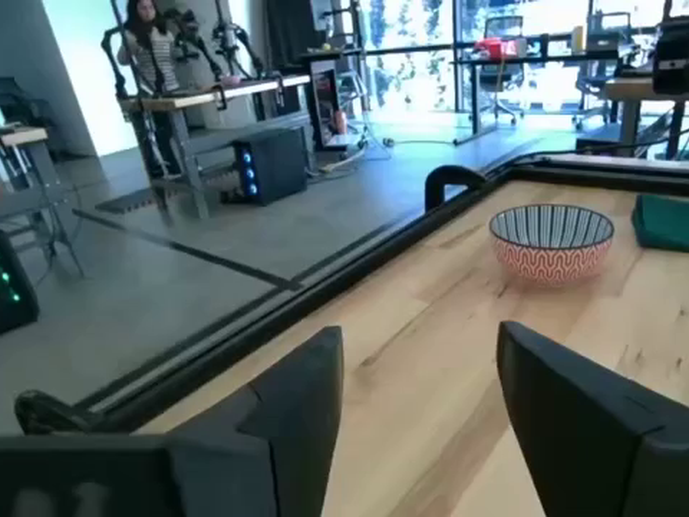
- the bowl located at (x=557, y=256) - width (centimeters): 10.9
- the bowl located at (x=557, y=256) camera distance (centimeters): 43.9
